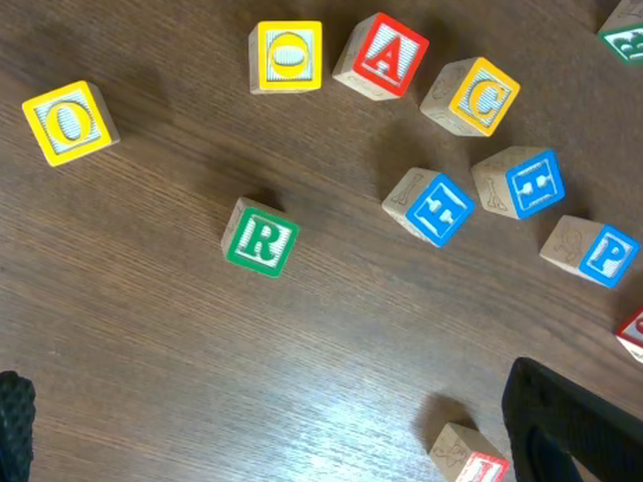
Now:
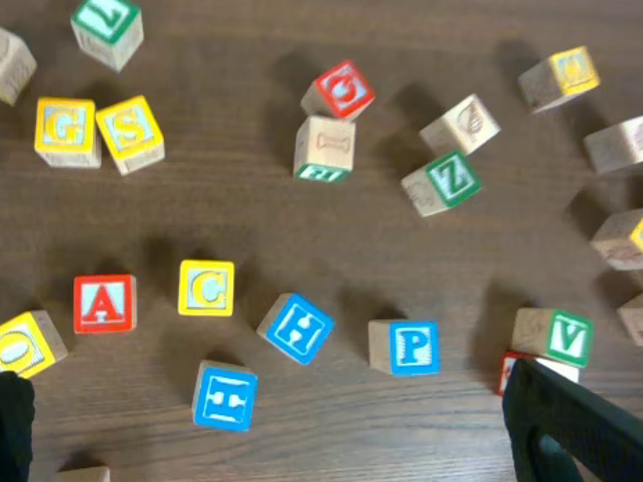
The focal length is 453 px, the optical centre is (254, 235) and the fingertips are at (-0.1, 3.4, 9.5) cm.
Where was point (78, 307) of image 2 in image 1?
[366, 46]
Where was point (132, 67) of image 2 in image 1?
out of view
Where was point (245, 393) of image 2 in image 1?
[457, 214]
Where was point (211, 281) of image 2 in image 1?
[490, 93]
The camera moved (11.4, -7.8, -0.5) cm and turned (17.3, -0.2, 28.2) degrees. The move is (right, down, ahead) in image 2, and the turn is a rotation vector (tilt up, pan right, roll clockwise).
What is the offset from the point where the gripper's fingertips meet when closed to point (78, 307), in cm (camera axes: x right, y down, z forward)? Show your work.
Same point in image 1: (366, 46)
Lens distortion: small
Without the rotation = (366, 46) rotated by (-17.3, 0.2, -28.2) degrees = (295, 160)
Parallax in x = 295 − 78 = 217 px
Pixels from centre = 295 − 254 = 41 px
Depth = (focal length × move right − pixels from centre × move ahead) ÷ parallax = (453 × 11.4 − 41 × (-0.5)) ÷ 217 = (5164.2 − (-20.5)) ÷ 217 = 5184.7 ÷ 217 = 23.9 cm
Right of the camera = (x − centre x) × depth ÷ focal length = (78 − 254) × 23.9 ÷ 453 = -9.3 cm
Down from the camera = (y − centre y) × depth ÷ focal length = (307 − 235) × 23.9 ÷ 453 = 3.8 cm
Offset = (right, down, depth) − fingertips = (-9.3, 3.8, 23.9) − (-0.1, 3.4, 9.5) = (-9.2, 0.4, 14.4) cm
If I closed now, would that point be between the fingertips? no
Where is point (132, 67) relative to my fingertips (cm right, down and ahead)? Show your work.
Same point in image 1: out of view, so can't triangulate
Depth ≈ 29.4 cm
Right of the camera = (x − centre x) × depth ÷ focal length = (132 − 254) × 29.4 ÷ 453 = -7.9 cm
Down from the camera = (y − centre y) × depth ÷ focal length = (67 − 235) × 29.4 ÷ 453 = -10.9 cm
Offset = (right, down, depth) − fingertips = (-7.9, -10.9, 29.4) − (-0.1, 3.4, 9.5) = (-7.8, -14.3, 19.9) cm
If I closed now, would that point be between the fingertips? no
